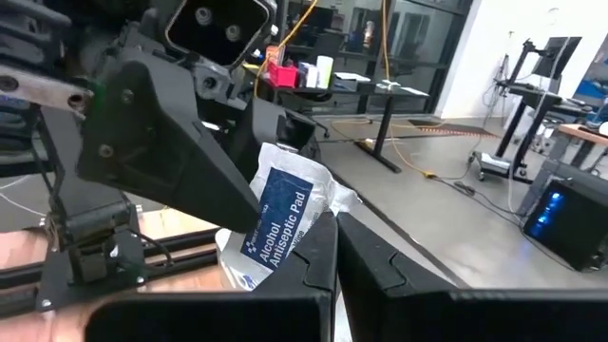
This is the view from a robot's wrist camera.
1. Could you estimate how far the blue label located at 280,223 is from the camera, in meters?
approximately 0.117 m
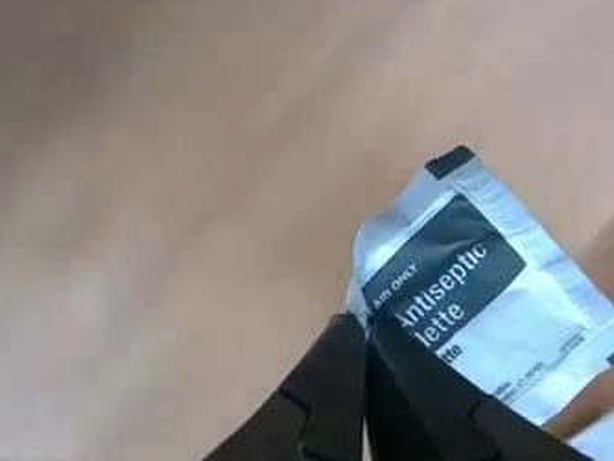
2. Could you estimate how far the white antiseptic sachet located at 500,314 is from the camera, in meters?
approximately 0.117 m
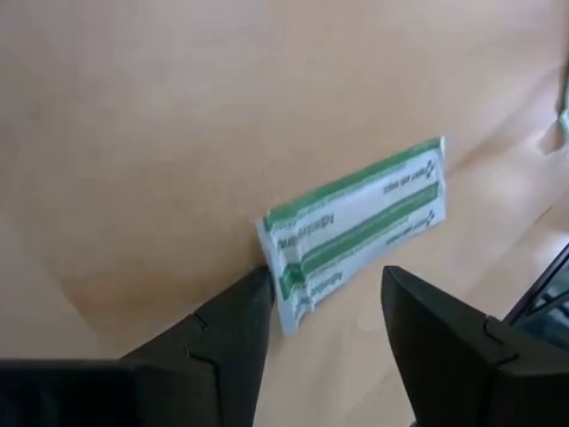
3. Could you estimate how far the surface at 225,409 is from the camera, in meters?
approximately 0.064 m
